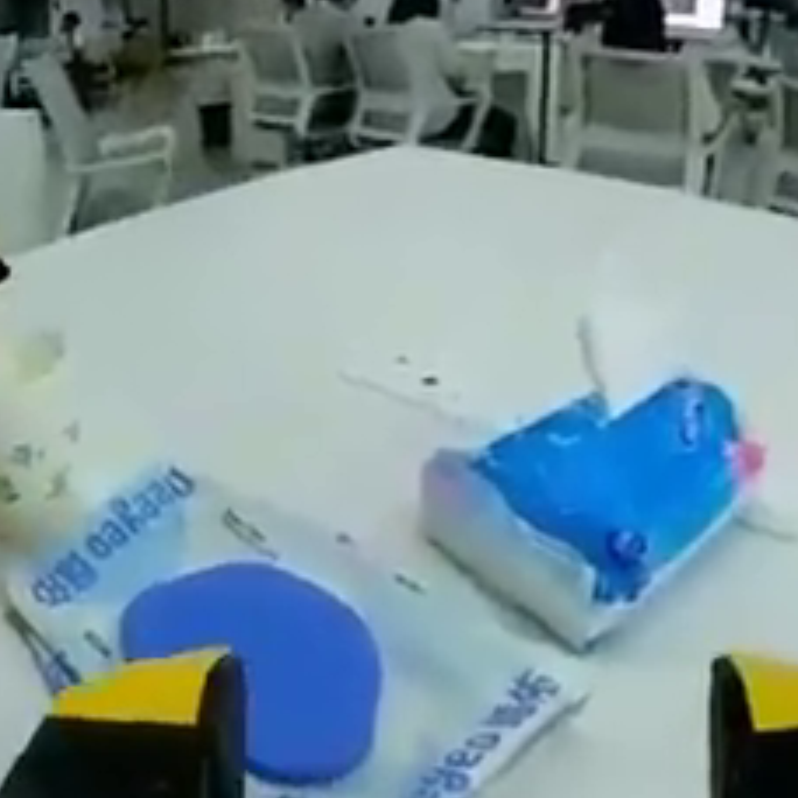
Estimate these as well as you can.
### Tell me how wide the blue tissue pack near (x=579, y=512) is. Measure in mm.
85 millimetres

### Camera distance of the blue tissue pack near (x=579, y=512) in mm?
273 millimetres

